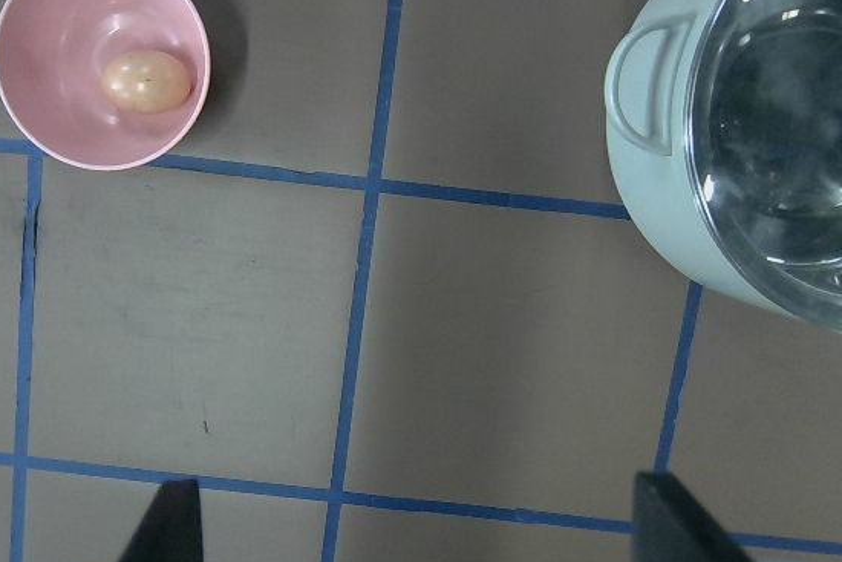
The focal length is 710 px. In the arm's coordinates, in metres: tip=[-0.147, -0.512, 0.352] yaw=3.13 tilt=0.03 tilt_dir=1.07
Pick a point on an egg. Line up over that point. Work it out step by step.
Egg: pixel (143, 81)
Spot straight below the gripper: (381, 251)
Gap right in the image ≈ -0.155 m
Gap up in the image ≈ 0.118 m
Image right, in the arm's axes = (cos(yaw), sin(yaw)) = (cos(3.13), sin(3.13)) = (-1.000, 0.012)
Image up, in the arm's axes = (-sin(yaw), cos(yaw)) = (-0.012, -1.000)
Move = gap right × image right + gap up × image up = -0.155 × (-1.000, 0.012) + 0.118 × (-0.012, -1.000) = (0.154, -0.120) m
Target = tip + move = (-0.147, -0.512) + (0.154, -0.120) = (0.007, -0.632) m
Distance to move = √(0.154² + (-0.120)²) = 0.195 m
Lined up to begin with (within 0.02 m)? 0.195 ≥ 0.02, so no
